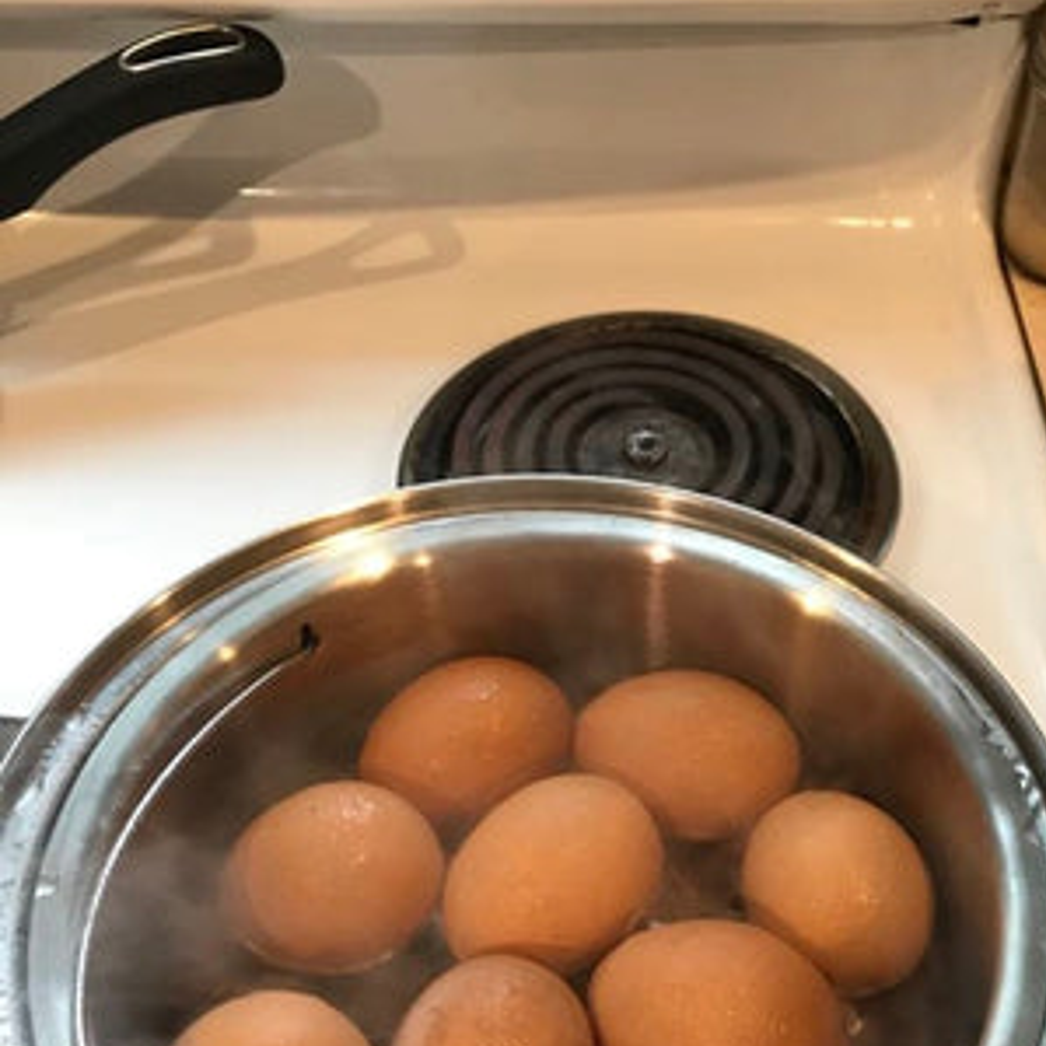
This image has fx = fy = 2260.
Work out how far the point at <571, 386> is from the camera's viewpoint.

roughly 89.9 cm

How far is the point at <722, 624> from the stove drip pan near <669, 421>?

roughly 16.9 cm

From this vantage point, how far off is the stove drip pan near <669, 421>?

roughly 88.9 cm

Which is farther away in this picture, the point at <722, 624> or the point at <701, 68>?

the point at <701, 68>

Taking 40 cm as the threshold, is the point at <446, 43> beyond it from the camera? (yes/no)

yes

Find the real distance, not the image one, between the point at <446, 43> and the point at <701, 68>.

roughly 10.6 cm

